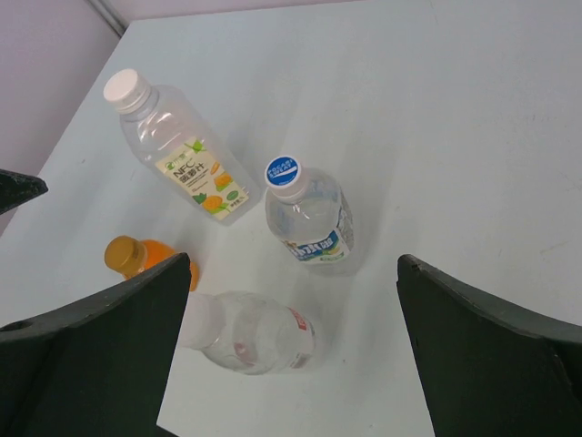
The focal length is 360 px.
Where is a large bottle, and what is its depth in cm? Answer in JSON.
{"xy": [170, 138], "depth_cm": 35.5}
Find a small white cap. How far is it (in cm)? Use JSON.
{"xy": [203, 322], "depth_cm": 20.6}
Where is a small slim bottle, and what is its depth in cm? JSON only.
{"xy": [130, 257], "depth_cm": 38.3}
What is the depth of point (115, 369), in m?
0.089
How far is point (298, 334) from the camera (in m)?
0.303
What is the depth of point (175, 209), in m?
0.544
